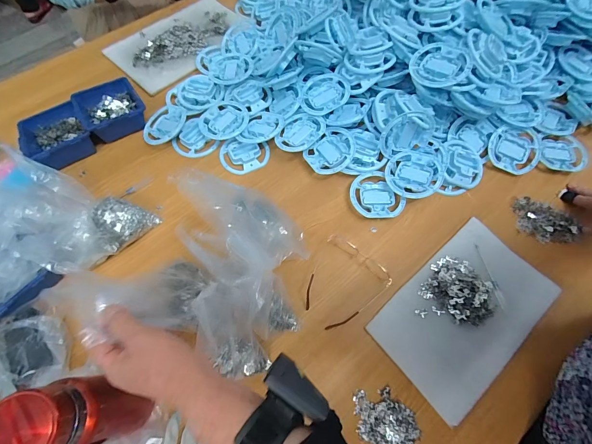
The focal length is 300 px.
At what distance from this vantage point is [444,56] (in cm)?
58.1

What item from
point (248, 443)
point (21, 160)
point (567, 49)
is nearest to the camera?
point (248, 443)

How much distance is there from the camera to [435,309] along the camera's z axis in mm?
525

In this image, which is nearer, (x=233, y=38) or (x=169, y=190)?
(x=169, y=190)

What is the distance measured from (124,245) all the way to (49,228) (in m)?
0.130

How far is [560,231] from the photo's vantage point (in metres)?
0.587

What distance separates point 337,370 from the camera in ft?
1.592

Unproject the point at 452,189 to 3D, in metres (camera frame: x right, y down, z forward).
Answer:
(0.323, -0.066, 0.625)

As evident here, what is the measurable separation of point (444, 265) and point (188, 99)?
644mm

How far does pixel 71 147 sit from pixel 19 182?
0.354 ft

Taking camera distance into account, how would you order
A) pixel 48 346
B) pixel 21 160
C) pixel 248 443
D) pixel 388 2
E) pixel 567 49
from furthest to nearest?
1. pixel 567 49
2. pixel 388 2
3. pixel 21 160
4. pixel 48 346
5. pixel 248 443

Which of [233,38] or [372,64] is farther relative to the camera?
[233,38]

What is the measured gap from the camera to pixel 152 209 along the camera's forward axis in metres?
0.633

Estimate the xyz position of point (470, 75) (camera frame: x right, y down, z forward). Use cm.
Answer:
(32.4, -27.3, 56.4)

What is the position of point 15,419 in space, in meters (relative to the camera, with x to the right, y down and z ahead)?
(-0.261, 0.183, 0.281)

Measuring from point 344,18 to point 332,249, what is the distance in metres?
0.516

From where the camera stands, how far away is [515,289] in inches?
21.53

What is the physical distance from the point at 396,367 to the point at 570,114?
0.690m

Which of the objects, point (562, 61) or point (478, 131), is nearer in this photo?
point (478, 131)

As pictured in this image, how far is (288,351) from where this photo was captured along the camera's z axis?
1.622 feet

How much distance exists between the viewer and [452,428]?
1.490ft

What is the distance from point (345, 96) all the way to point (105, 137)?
20.48 inches

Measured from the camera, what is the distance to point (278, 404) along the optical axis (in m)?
0.284
